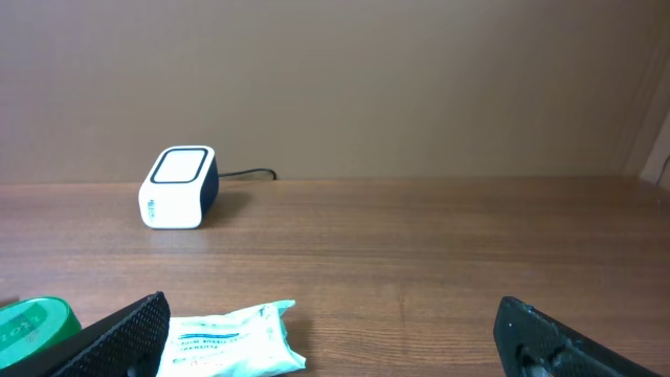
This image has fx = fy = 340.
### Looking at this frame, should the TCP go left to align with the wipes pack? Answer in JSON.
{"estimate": true}

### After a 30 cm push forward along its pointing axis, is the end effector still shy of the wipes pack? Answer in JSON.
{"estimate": false}

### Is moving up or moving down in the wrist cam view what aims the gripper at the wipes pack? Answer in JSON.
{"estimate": "down"}

